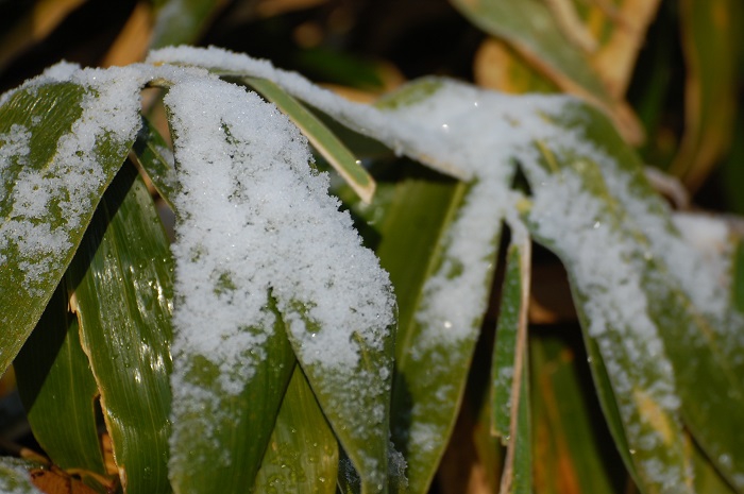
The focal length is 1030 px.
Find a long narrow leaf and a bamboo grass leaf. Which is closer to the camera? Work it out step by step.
Long narrow leaf: pixel (61, 389), depth ≈ 34.5 cm
Bamboo grass leaf: pixel (508, 340), depth ≈ 40.3 cm
Comparison: 34.5 < 40.3
Answer: long narrow leaf
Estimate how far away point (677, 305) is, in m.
0.439
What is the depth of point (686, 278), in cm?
45.3
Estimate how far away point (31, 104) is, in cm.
34.8
